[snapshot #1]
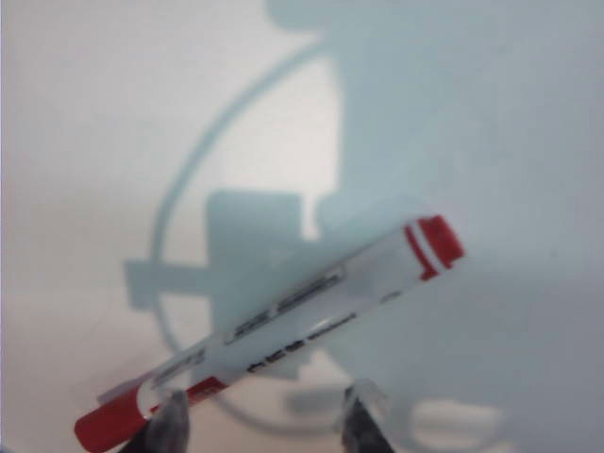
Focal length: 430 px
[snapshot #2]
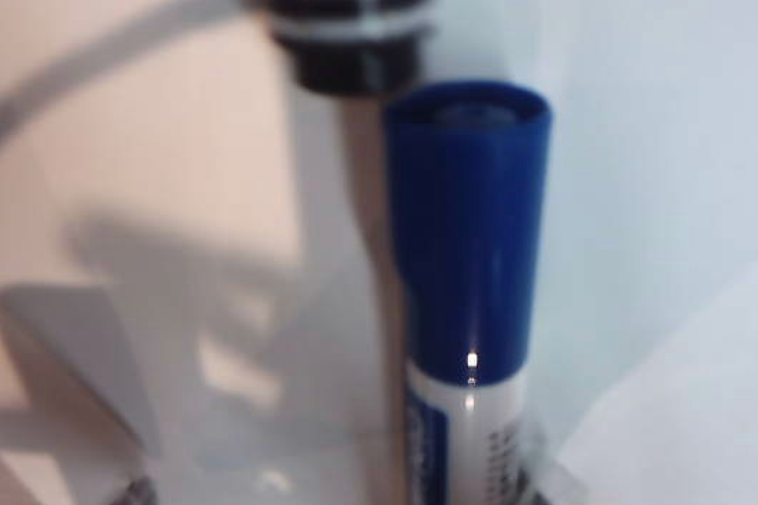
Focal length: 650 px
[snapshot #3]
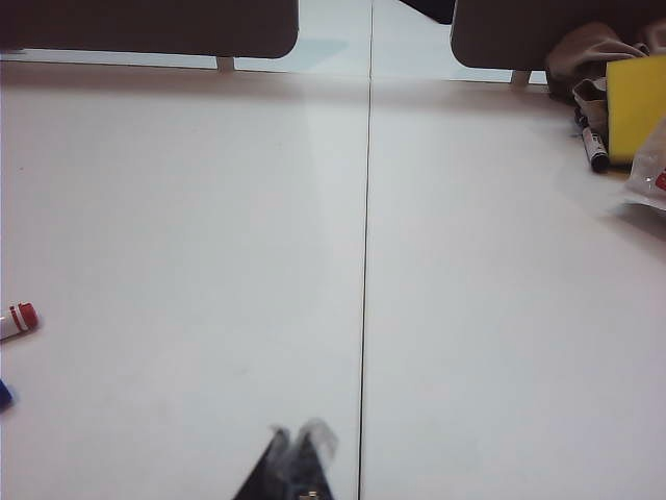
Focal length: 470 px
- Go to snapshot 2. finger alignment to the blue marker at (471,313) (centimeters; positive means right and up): 1.7, 3.5
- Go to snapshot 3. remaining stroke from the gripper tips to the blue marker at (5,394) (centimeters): 9.3
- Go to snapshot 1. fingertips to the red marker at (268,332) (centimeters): 2.8
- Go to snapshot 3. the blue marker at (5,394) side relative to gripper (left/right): left
